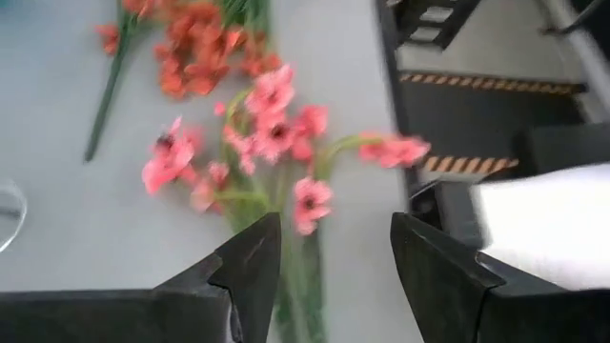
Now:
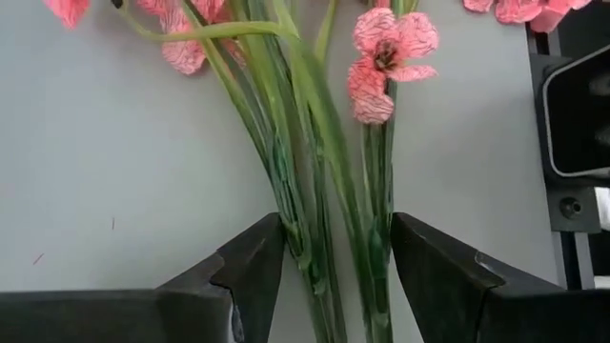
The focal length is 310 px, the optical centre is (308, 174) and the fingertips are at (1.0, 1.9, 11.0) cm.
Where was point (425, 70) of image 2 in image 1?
[327, 209]
